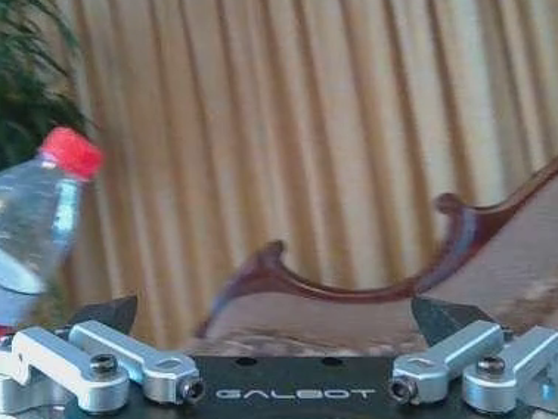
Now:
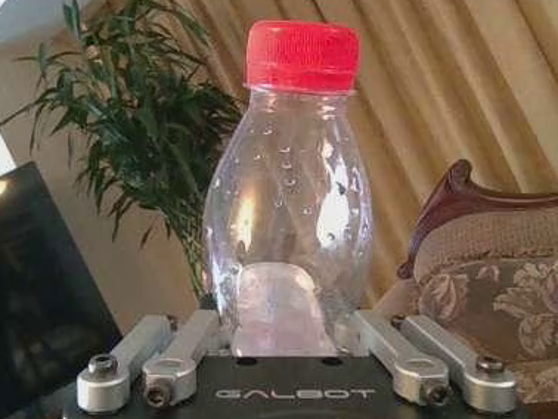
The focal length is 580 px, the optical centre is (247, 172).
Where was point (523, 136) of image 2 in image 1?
[337, 234]
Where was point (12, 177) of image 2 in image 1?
out of view
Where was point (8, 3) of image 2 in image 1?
out of view
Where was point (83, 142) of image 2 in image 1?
out of view
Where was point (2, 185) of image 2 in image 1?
out of view
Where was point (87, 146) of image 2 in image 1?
out of view
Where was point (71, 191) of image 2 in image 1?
out of view
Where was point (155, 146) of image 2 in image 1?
out of view
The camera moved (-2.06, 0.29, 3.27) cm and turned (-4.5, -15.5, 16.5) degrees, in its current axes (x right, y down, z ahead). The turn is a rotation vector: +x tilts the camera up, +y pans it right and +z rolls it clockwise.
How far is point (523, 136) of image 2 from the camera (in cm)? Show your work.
Same point in image 1: (337, 234)
Lens distortion: small
With the camera's turn undone = (337, 234) rotated by (4.5, 15.5, -16.5) degrees = (515, 138)
Shift in x = 515 - 523 = -8 px, too small to triangulate
Depth ≈ 216.0 cm
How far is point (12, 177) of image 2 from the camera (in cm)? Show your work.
Same point in image 1: out of view, so can't triangulate
Depth ≈ 252.0 cm
